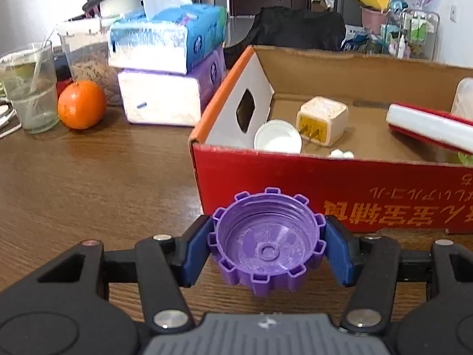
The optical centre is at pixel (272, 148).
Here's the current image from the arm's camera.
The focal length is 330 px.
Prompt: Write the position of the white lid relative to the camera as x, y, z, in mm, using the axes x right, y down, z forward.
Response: (8, -5, 286)

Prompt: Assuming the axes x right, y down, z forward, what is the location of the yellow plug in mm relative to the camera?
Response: (52, -21, 315)

